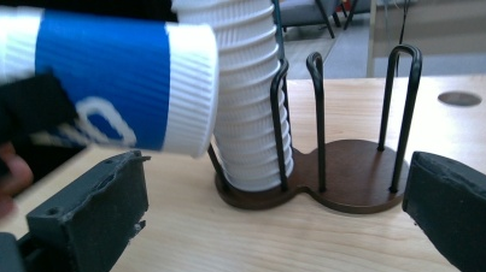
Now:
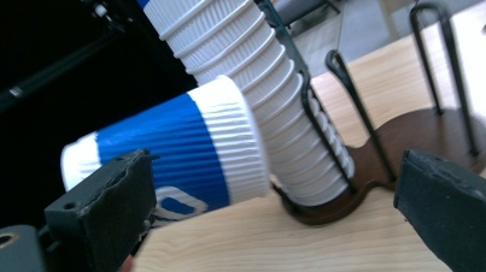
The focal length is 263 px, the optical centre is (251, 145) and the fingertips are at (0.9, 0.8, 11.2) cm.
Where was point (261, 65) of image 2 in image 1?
[248, 32]
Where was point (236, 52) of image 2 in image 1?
[230, 8]
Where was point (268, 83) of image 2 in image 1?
[247, 54]
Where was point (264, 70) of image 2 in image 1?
[249, 39]
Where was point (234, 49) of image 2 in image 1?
[229, 5]
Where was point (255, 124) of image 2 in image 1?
[216, 89]
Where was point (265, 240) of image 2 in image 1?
[186, 207]
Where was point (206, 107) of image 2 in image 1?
[178, 50]
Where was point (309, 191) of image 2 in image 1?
[244, 175]
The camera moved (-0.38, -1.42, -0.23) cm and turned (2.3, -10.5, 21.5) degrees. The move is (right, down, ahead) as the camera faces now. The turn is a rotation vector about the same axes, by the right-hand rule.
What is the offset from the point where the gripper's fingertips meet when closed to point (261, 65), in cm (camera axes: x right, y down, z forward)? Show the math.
In image 1: (248, 32)
Lens distortion: small
Without the rotation = (248, 32) rotated by (-2.3, 10.5, -21.5) degrees = (256, 44)
Parallax in y = 44 − 65 = -21 px
Pixels from centre = 44 − 145 = -101 px
Depth = (focal length × move down − pixels from centre × move ahead) / parallax = (263 × (-1.42) − (-101) × (-0.23)) / (-21) = (-373.46 − 23.23) / (-21) = -396.69 / (-21) = 18.9 cm
Right of the camera = (x − centre x) × depth / focal length = (261 − 251) × 18.9 / 263 = 0.7 cm
Down from the camera = (y − centre y) × depth / focal length = (65 − 145) × 18.9 / 263 = -5.7 cm
From the fingertips = (right, down, depth) − fingertips = (0.7, -5.7, 18.9) − (0.9, 0.8, 11.2) = (-0.2, -6.5, 7.7) cm
Is that point where the fingertips would close? no
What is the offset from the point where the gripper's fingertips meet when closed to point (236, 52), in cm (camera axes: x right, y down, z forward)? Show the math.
In image 1: (230, 8)
Lens distortion: small
Without the rotation = (230, 8) rotated by (-2.3, 10.5, -21.5) degrees = (232, 31)
Parallax in y = 31 − 52 = -21 px
Pixels from centre = 31 − 145 = -114 px
Depth = (focal length × move down − pixels from centre × move ahead) / parallax = (263 × (-1.42) − (-114) × (-0.23)) / (-21) = (-373.46 − 26.22) / (-21) = -399.68 / (-21) = 19.0 cm
Right of the camera = (x − centre x) × depth / focal length = (236 − 251) × 19.0 / 263 = -1.1 cm
Down from the camera = (y − centre y) × depth / focal length = (52 − 145) × 19.0 / 263 = -6.7 cm
From the fingertips = (right, down, depth) − fingertips = (-1.1, -6.7, 19.0) − (0.9, 0.8, 11.2) = (-2.0, -7.5, 7.8) cm
Is that point where the fingertips would close? no
